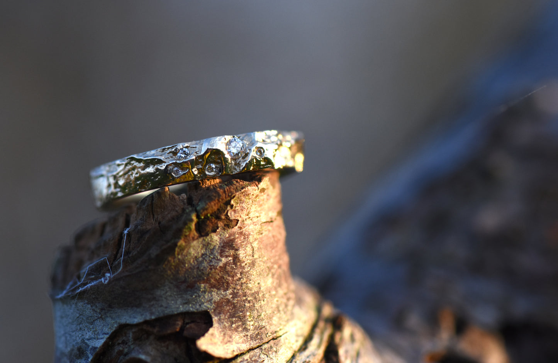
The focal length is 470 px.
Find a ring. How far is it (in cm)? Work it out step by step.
Position in the image: (195, 163)
Edges: (91, 183), (302, 143)
Size in pixels = √((302 − 91)² + (183 − 143)²) = 215 px
Actual size ≈ 2.0 cm
Depth = focal length × actual size ÷ size in pixels = 470 × 2.0 ÷ 215 = 4.4 cm
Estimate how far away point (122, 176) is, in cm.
4.5
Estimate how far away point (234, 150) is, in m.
0.04
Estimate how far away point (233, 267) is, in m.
0.04
